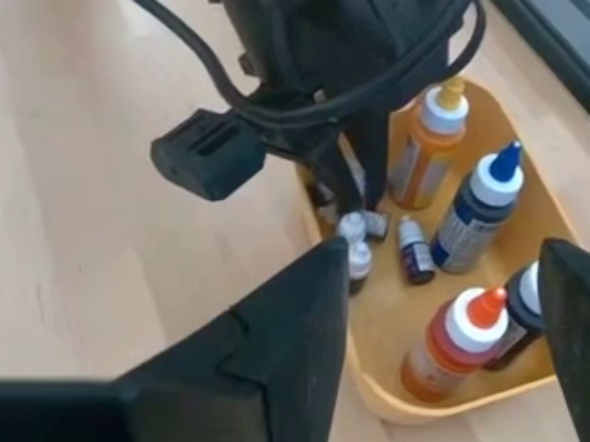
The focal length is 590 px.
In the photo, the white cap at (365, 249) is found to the left of the gripper.
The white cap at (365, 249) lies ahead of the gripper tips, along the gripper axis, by 21.4 cm.
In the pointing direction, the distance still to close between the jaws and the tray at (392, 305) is 22.6 cm.
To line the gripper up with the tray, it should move 0.3 cm left and 15.3 cm down.
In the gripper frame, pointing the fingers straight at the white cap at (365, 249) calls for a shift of 2.0 cm left and 10.7 cm down.
